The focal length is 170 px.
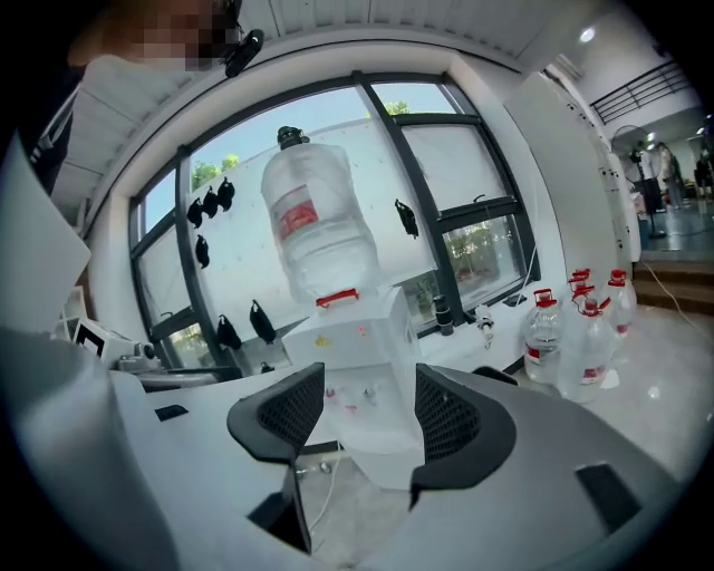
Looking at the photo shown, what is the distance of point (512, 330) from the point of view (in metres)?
0.78

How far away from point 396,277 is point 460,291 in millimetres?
489

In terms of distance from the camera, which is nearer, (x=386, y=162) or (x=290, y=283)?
(x=290, y=283)

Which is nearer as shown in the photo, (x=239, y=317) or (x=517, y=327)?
(x=517, y=327)

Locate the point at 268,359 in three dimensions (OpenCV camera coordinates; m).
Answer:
(-0.687, 0.527, 1.043)

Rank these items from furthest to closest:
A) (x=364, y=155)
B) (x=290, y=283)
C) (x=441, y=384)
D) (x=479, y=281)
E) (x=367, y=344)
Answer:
(x=479, y=281) → (x=364, y=155) → (x=290, y=283) → (x=367, y=344) → (x=441, y=384)

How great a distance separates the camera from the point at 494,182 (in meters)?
1.01

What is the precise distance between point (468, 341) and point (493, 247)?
81.7cm

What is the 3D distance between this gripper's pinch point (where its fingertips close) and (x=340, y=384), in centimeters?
38.2

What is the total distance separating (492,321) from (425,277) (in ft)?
1.62

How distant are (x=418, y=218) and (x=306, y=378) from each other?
1121mm

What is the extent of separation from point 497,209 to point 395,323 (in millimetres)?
1331

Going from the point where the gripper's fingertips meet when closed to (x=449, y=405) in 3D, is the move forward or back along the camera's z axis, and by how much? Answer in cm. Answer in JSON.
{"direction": "back", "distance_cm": 4.7}

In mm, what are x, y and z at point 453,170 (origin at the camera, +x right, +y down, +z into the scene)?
(635, -832, 993)

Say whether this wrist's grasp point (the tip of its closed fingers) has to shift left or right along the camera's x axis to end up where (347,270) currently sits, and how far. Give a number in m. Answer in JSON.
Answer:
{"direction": "left", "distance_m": 0.033}

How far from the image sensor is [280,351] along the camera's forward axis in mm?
1045

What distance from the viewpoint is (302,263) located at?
38.0 cm

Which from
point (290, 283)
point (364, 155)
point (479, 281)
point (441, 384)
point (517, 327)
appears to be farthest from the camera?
point (479, 281)

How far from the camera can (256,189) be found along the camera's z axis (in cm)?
94.8

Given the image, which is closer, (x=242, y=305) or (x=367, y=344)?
(x=367, y=344)

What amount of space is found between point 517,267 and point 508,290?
0.30 m

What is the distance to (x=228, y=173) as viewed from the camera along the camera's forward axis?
0.92 metres

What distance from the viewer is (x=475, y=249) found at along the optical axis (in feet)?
3.62

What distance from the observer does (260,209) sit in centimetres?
96.2

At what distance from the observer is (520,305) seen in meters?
0.90

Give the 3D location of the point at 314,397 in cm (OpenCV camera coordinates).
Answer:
(-3.0, 6.5, 8.5)

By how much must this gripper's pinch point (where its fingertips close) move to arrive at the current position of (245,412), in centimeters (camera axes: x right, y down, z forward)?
(-3.7, -0.6, -6.1)
